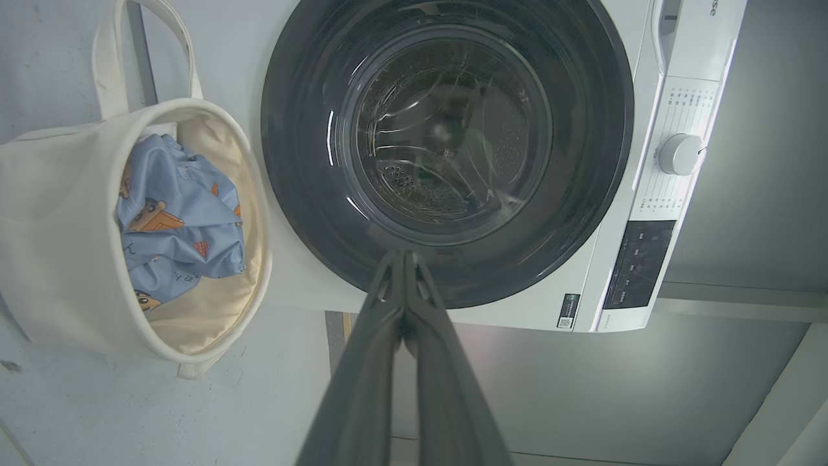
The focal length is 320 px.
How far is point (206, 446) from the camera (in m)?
0.692
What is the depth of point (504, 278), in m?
0.462
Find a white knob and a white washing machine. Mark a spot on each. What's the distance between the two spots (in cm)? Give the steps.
White knob: pixel (680, 156), depth ≈ 40.6 cm
White washing machine: pixel (479, 131), depth ≈ 46.3 cm
Gap across the image ≈ 26.0 cm
Depth gap = 46.3 − 40.6 = 5.7 cm
Straight-line distance = √(gap across the image² + depth gap²) = √(26.0² + 5.7²) = 26.6 cm
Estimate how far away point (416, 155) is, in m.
0.489
